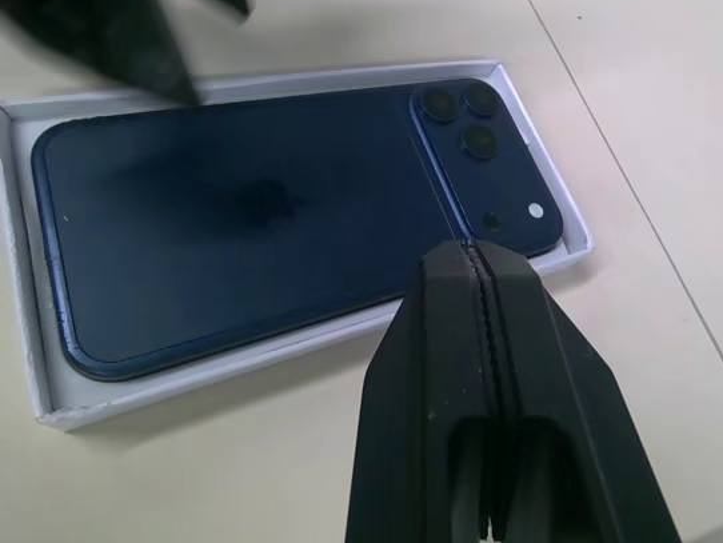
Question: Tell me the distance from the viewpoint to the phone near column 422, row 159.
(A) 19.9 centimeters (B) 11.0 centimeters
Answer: (A)

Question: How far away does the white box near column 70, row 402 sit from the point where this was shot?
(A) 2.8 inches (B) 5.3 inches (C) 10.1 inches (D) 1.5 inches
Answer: (B)

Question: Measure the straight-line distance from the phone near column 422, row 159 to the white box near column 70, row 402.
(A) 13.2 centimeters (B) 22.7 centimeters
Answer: (A)

